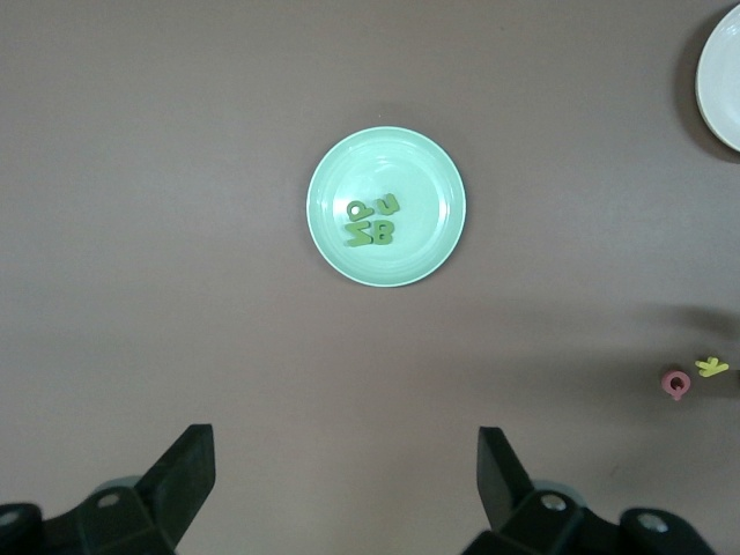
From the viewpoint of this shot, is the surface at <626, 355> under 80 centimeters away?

yep

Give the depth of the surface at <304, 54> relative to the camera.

57.5 centimeters

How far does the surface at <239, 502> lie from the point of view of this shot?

63.1 centimeters

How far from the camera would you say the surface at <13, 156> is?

60.1 centimeters

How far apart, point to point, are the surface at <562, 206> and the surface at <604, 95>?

14.8 centimeters

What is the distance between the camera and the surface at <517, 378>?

60.0 centimeters

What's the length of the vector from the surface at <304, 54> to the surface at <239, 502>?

61.6 centimeters

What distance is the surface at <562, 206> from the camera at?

57.8 centimeters

